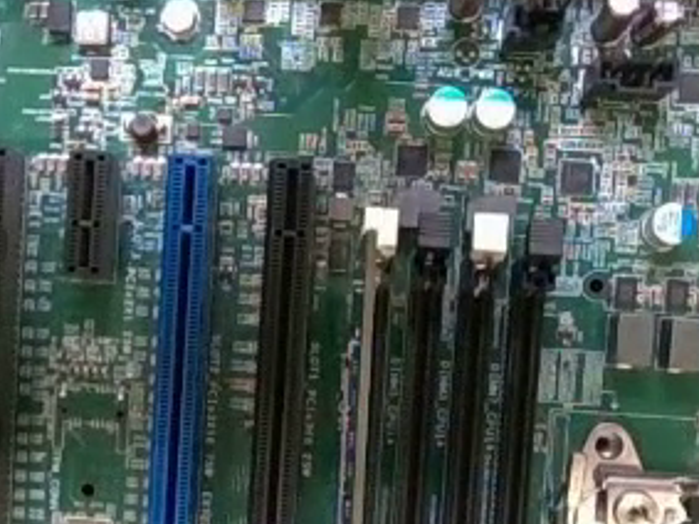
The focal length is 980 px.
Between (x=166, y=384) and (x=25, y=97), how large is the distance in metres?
0.069

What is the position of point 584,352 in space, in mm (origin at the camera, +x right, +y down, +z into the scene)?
(48, 19, 203)

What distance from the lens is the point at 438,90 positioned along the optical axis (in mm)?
200

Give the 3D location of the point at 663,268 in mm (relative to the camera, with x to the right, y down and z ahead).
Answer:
(63, 2, 205)

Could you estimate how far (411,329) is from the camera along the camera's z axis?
200 mm

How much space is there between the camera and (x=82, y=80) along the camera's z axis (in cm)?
20.8

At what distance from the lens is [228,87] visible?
208mm

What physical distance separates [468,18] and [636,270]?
62mm

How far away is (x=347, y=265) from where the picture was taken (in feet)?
0.669

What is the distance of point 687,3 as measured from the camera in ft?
0.692

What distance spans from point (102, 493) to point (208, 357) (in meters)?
0.037

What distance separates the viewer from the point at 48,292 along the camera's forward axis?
0.204m

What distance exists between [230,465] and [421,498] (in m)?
0.040

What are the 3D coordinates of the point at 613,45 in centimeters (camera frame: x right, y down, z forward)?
(5.3, -4.3, 20.8)

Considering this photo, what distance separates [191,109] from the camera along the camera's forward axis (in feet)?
0.682

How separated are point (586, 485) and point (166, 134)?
0.113m

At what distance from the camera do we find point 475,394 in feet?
0.650

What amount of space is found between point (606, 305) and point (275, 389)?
0.070 meters
